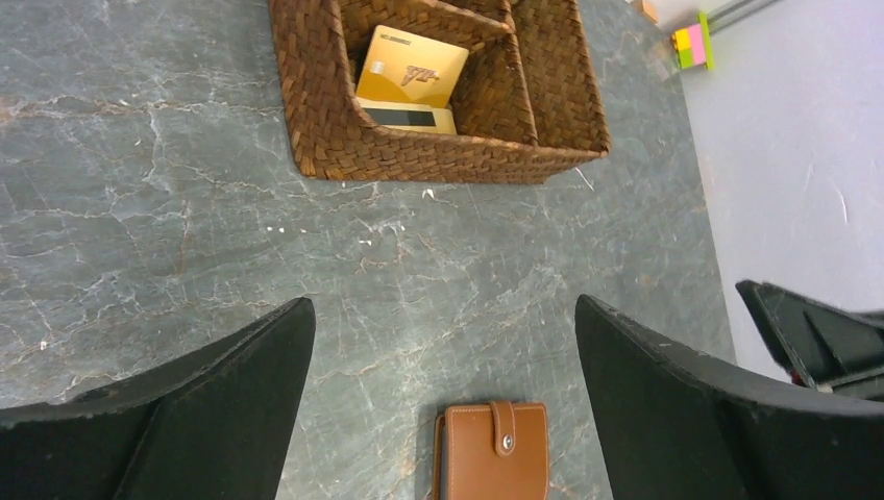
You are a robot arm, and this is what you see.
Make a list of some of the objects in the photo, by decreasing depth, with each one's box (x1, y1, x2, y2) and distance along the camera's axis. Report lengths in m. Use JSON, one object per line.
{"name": "pink and yellow block", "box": [672, 12, 714, 70], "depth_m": 0.768}
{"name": "gold card", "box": [357, 97, 457, 134], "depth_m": 0.346}
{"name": "brown woven basket", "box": [270, 0, 611, 183], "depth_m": 0.329}
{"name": "gold card", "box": [355, 25, 469, 108], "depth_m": 0.323}
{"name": "brown leather wallet", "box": [433, 401, 548, 500], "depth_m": 0.321}

